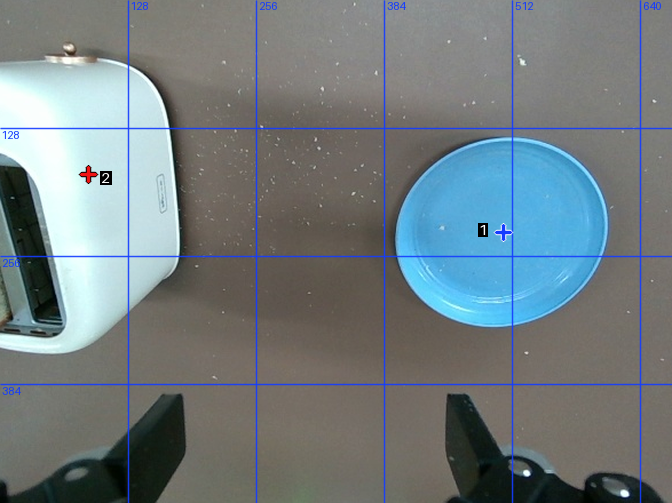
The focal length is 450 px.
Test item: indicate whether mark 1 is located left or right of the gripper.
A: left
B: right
B
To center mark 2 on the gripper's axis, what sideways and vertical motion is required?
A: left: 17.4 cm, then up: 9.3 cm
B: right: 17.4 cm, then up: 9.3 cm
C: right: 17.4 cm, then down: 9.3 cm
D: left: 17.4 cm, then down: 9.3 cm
A
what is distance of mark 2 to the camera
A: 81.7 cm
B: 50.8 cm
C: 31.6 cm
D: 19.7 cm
C
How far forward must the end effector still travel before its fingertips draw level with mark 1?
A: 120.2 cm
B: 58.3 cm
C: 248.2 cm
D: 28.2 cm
D
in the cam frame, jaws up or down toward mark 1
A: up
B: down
A
